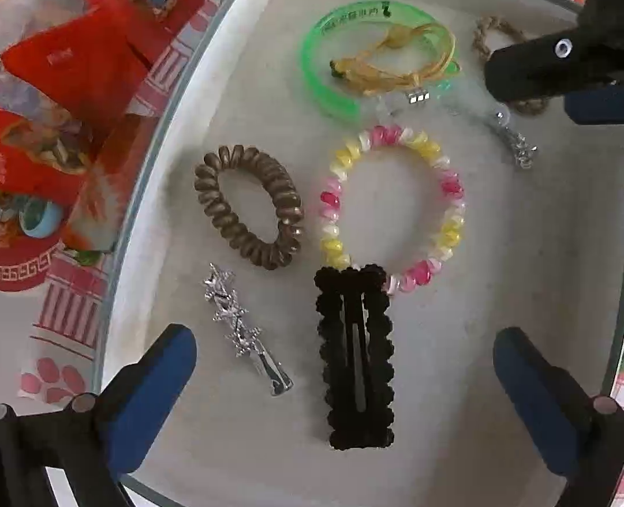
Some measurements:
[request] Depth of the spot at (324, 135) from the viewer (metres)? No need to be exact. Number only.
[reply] 0.16
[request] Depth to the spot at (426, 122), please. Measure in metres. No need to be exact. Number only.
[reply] 0.15
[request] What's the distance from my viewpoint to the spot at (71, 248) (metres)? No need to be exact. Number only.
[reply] 0.15
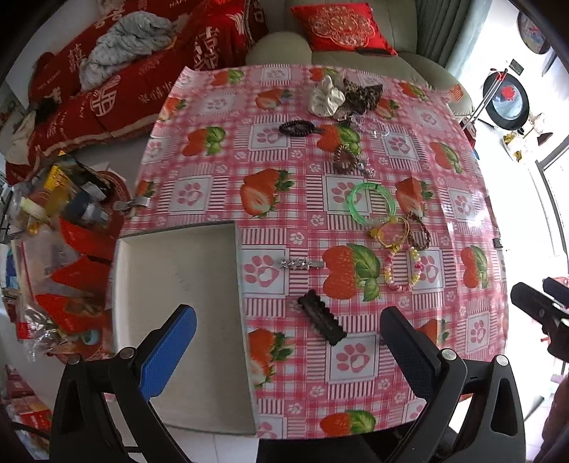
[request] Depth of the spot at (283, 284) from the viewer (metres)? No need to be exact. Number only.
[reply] 0.29
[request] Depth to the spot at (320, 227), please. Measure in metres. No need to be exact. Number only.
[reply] 0.32
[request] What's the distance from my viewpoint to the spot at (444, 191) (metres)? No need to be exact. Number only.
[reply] 0.33
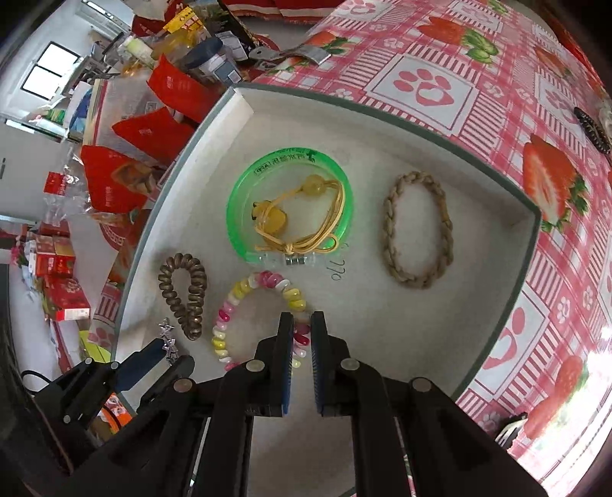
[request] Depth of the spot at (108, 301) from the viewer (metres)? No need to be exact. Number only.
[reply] 0.17
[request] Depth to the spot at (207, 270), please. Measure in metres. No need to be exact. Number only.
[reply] 0.15
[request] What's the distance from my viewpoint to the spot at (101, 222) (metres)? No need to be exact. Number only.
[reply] 0.42
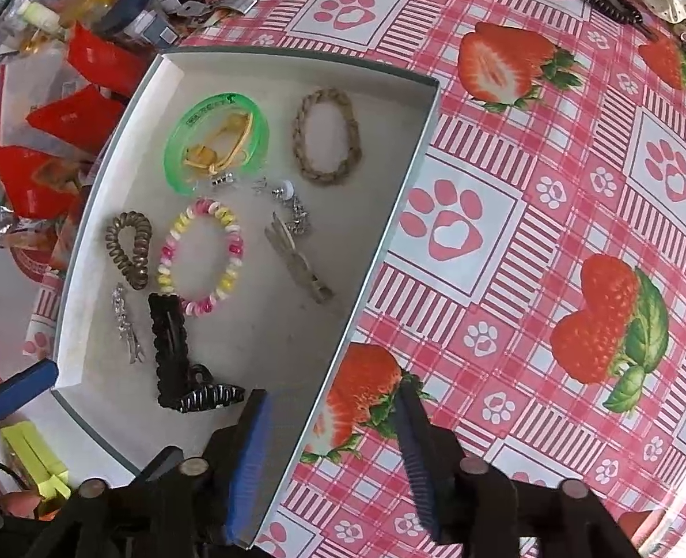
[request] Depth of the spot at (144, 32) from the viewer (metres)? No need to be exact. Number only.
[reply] 0.40
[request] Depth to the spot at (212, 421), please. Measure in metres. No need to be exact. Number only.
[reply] 0.21
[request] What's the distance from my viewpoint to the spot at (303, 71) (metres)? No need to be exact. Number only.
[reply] 0.19
